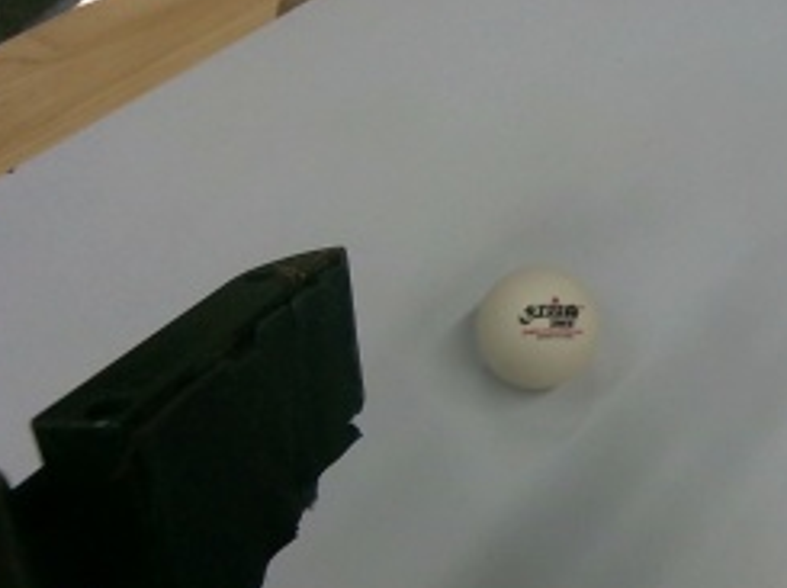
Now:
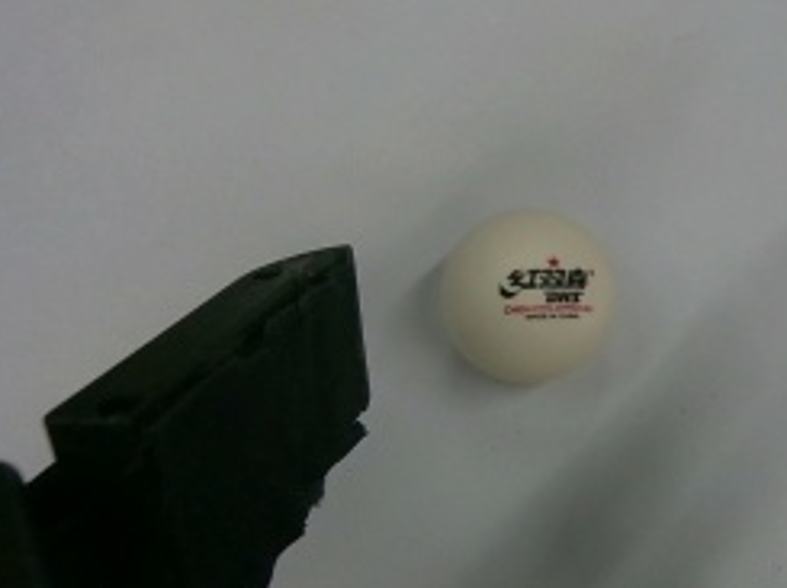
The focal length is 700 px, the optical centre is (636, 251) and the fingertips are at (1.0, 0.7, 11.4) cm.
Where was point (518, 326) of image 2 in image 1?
[532, 344]
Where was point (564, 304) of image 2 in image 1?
[563, 328]
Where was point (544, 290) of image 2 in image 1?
[549, 319]
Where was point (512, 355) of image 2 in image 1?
[527, 366]
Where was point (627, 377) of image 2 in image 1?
[613, 385]
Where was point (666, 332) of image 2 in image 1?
[644, 351]
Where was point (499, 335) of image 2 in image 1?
[518, 351]
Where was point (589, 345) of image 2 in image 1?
[582, 359]
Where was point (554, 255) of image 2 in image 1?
[555, 295]
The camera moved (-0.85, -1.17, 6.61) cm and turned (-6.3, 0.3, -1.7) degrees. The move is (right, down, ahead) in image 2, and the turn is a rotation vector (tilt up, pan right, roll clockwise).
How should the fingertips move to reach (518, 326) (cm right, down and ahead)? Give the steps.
In image 1: (532, 344)
Lens distortion: small
Without the rotation = (532, 344) rotated by (6.3, -0.3, 1.7) degrees = (528, 263)
Shift in y = 263 - 326 = -63 px
Pixels from centre = 263 - 251 = 12 px
Depth = (focal length * move down - pixels from centre * move ahead) / shift = (700 * (-1.17) - 12 * 6.61) / (-63) = (-819 - 79.32) / (-63) = -898.32 / (-63) = 14.3 cm
Right of the camera = (x - centre x) * depth / focal length = (518 - 636) * 14.3 / 700 = -2.4 cm
Down from the camera = (y - centre y) * depth / focal length = (326 - 251) * 14.3 / 700 = 1.5 cm
From the fingertips = (right, down, depth) - fingertips = (-2.4, 1.5, 14.3) - (1.0, 0.7, 11.4) = (-3.4, 0.8, 2.9) cm
If I closed now, would that point be between the fingertips? no
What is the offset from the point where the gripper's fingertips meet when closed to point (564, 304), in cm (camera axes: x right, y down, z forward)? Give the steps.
In image 1: (563, 328)
Lens distortion: small
Without the rotation = (563, 328) rotated by (6.3, -0.3, 1.7) degrees = (559, 249)
Shift in y = 249 - 304 = -55 px
Pixels from centre = 249 - 251 = -2 px
Depth = (focal length * move down - pixels from centre * move ahead) / shift = (700 * (-1.17) - (-2) * 6.61) / (-55) = (-819 - (-13.22)) / (-55) = -805.78 / (-55) = 14.7 cm
Right of the camera = (x - centre x) * depth / focal length = (564 - 636) * 14.7 / 700 = -1.5 cm
Down from the camera = (y - centre y) * depth / focal length = (304 - 251) * 14.7 / 700 = 1.1 cm
From the fingertips = (right, down, depth) - fingertips = (-1.5, 1.1, 14.7) - (1.0, 0.7, 11.4) = (-2.5, 0.4, 3.3) cm
If I closed now, would that point be between the fingertips? no
